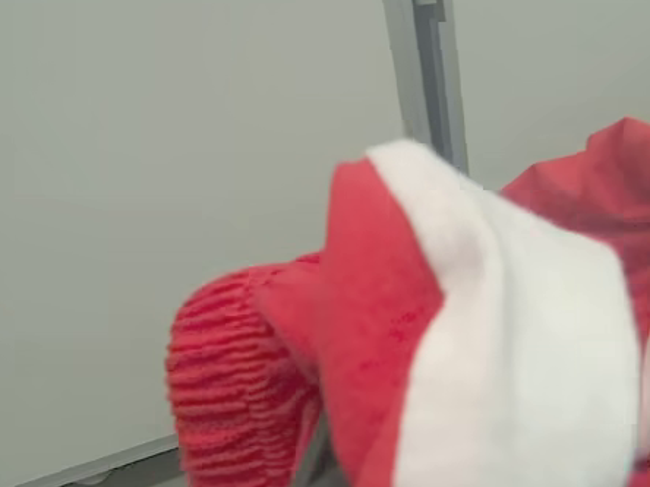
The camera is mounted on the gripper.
Query: What's the distance from my viewpoint to pixel 432,126?
Result: Approx. 81.3 cm.
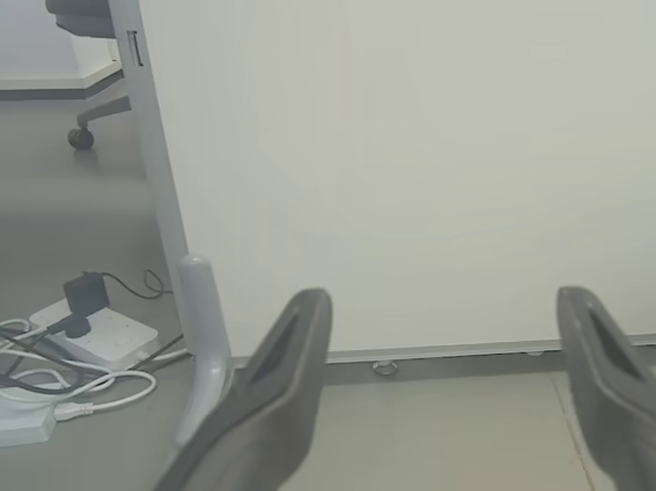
Query: What's the distance from my viewpoint to pixel 390,207?
Result: Approx. 70.2 cm.
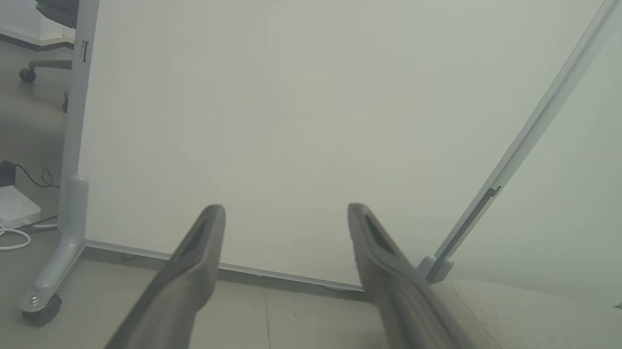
Query: What's the distance from my viewpoint to pixel 620,214?
Result: Approx. 103.3 cm.
